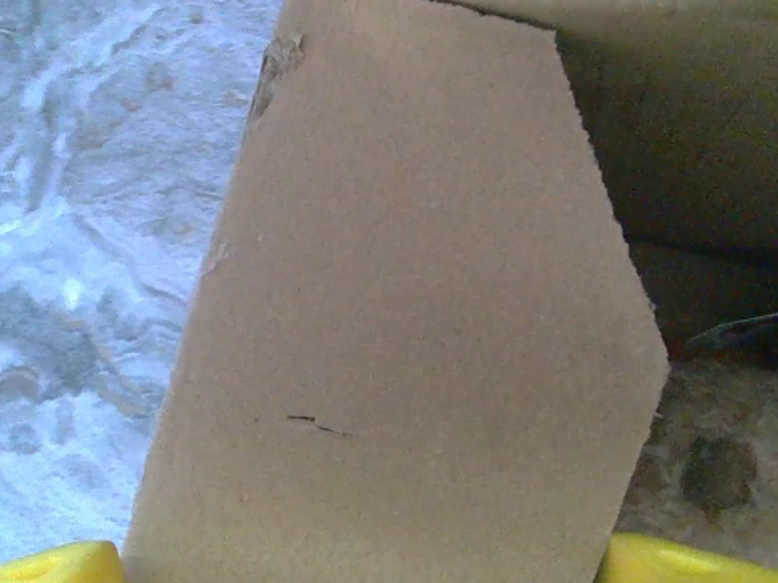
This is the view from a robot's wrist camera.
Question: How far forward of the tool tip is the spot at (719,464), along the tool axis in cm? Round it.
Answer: around 4 cm

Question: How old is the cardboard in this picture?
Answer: Can't tell from the photo.

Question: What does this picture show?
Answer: A brown cardboard flap fills the middle of the view, with a blue-grey and white marbled surface on the left, a dark shadowed area on the right, and yellow gripper tips at the bottom corners.

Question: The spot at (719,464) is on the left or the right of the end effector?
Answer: right

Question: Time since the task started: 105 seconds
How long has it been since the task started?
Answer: It has been 105 seconds since the task started.

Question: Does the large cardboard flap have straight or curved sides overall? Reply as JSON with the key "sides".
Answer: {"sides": "straight"}

